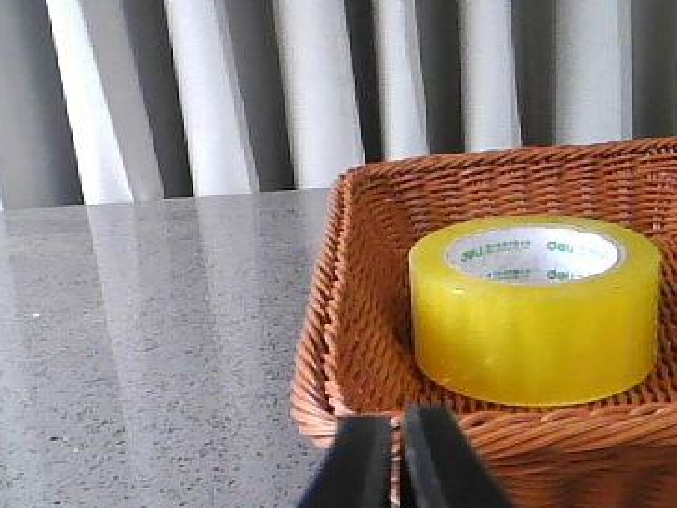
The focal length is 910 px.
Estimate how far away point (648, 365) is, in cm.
39.4
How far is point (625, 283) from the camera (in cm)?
36.1
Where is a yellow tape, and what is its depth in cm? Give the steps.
Position in the image: (532, 306)
Edge pixels: (411, 310), (657, 310)
Apparent span = 657 - 411 = 246 px
Actual span ~ 10.3 cm
Distance from the camera = focal length * actual span / apparent span = 910 * 10.3 / 246 = 38.1 cm
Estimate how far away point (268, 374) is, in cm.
45.1
